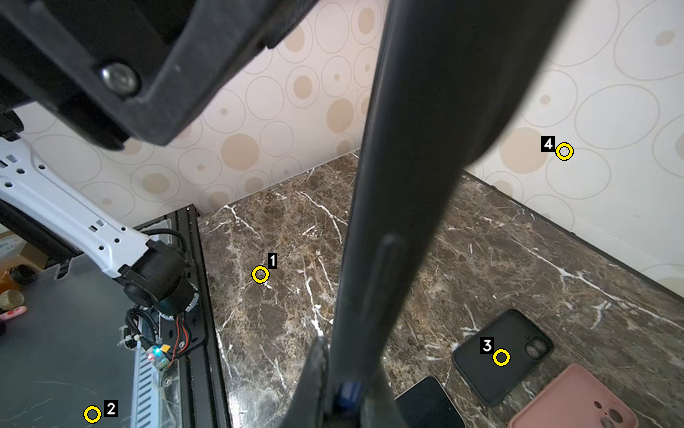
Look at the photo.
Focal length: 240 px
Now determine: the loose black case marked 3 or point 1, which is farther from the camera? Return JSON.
{"answer": "point 1"}
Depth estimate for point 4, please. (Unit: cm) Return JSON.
{"answer_cm": 50.1}
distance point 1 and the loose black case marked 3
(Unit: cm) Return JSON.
{"answer_cm": 45.1}
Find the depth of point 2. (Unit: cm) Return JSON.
{"answer_cm": 36.3}
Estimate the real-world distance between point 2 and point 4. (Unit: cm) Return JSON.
{"answer_cm": 94.9}
